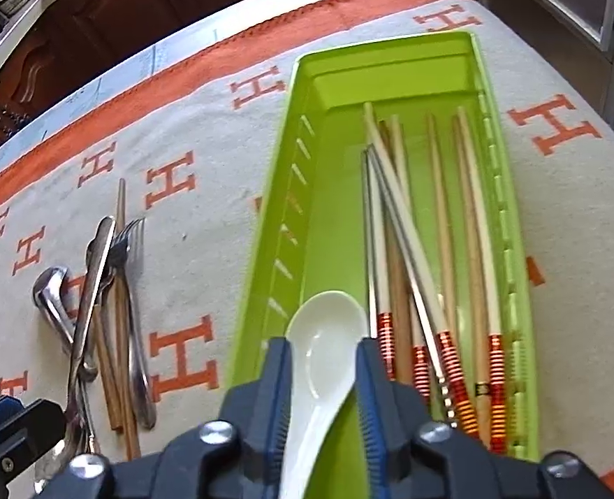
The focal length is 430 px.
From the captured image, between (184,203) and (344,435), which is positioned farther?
(184,203)

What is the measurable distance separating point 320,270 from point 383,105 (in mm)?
128

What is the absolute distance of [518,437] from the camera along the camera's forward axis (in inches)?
5.16

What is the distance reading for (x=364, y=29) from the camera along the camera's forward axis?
0.343 metres

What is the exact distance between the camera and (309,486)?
0.173 meters

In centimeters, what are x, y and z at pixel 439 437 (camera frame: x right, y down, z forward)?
(2.6, 3.8, 7.8)

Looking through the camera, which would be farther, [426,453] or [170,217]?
[170,217]

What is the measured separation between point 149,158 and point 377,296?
0.245 metres

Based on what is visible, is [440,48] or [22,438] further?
[440,48]

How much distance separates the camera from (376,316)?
20.0cm

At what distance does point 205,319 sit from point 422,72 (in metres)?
0.208

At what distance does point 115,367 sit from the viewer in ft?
0.803

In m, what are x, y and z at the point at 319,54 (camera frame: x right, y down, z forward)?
(0.008, -0.129, 0.262)

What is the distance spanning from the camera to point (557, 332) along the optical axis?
0.559ft

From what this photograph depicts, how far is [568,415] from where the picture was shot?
150 mm

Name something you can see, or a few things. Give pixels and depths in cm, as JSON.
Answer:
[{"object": "green tray", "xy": [276, 247], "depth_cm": 20.8}, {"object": "fork", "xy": [132, 278], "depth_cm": 28.0}, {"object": "white ceramic spoon", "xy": [328, 352], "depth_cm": 19.8}]

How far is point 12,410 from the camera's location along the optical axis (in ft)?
0.499

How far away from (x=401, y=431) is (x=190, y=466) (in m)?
0.043
